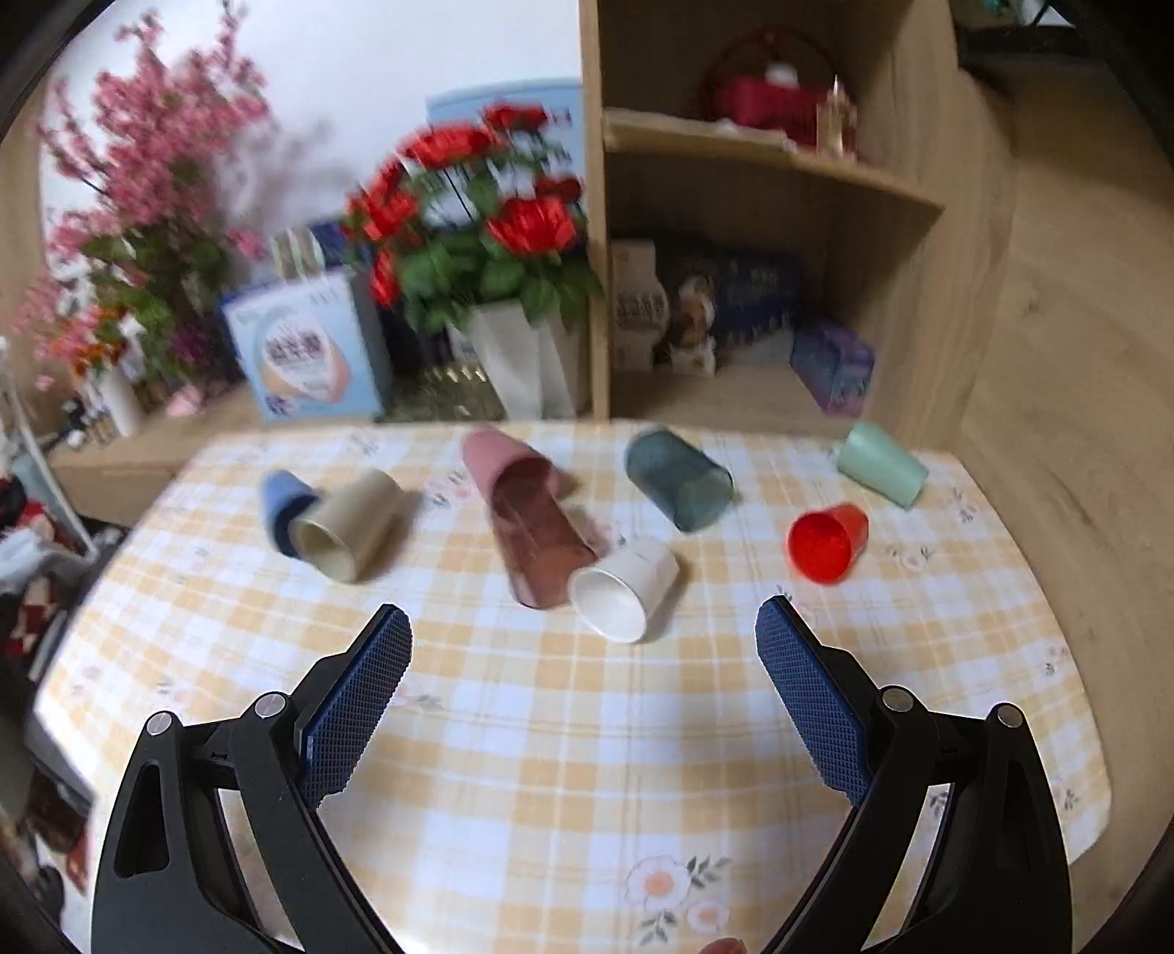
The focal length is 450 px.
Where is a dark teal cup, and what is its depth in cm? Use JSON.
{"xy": [679, 478], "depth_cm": 39.0}
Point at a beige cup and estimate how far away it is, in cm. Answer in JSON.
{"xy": [345, 529], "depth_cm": 35.2}
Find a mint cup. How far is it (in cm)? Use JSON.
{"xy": [880, 464], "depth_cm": 42.2}
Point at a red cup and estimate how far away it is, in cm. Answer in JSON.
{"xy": [825, 544], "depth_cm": 36.8}
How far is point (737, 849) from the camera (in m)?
0.199
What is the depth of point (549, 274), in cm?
42.0
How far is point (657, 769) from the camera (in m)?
0.250
